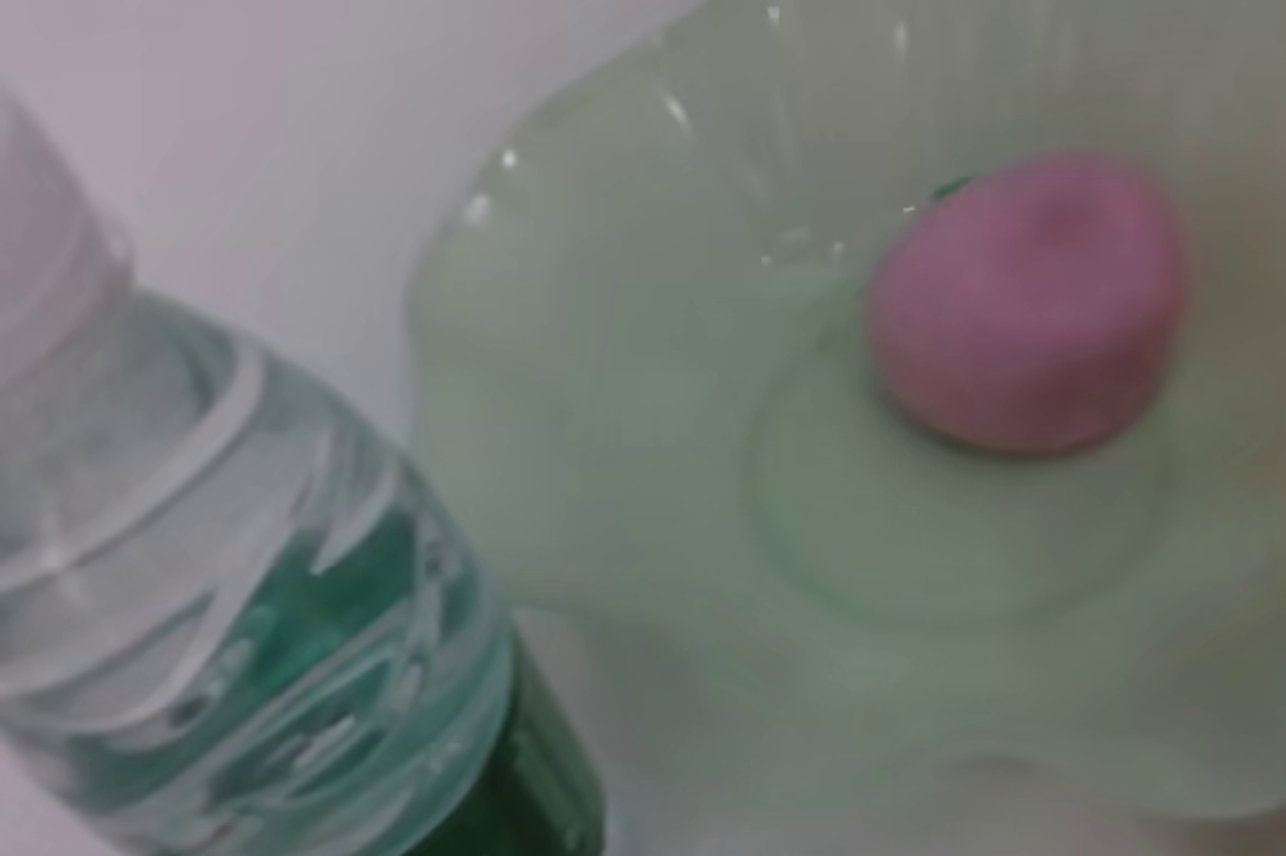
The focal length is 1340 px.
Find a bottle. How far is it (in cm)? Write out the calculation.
Pixel: (268, 675)
Endpoints: (66, 802), (391, 445)
Size in the image = sqrt((391 - 66)**2 + (802 - 445)**2) = 483 px
Real size ~ 5.6 cm
Distance = focal length * real size / size in the image = 1340 * 5.6 / 483 = 15.5 cm
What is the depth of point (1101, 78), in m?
0.31
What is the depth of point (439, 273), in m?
0.33
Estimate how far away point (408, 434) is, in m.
0.32
